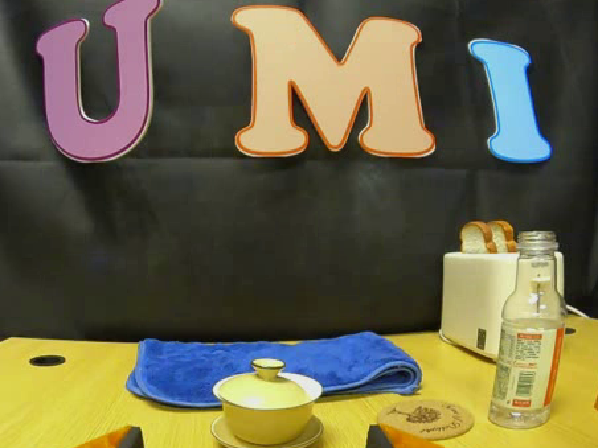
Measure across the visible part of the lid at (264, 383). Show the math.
True size ≈ 5.7 cm
Endpoints: (220, 383), (297, 383)
Size in pixels = 297 - 220 = 77 px
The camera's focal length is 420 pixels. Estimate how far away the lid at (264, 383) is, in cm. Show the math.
Depth = focal length * true size / size in pixels = 420 * 5.7 / 77 = 31.1 cm
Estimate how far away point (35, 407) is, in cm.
36.6
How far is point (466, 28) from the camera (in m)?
0.65
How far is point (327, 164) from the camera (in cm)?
65.3
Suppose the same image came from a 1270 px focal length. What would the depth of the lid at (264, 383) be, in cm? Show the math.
Depth = focal length * true size / size in pixels = 1270 * 5.7 / 77 = 94.0 cm
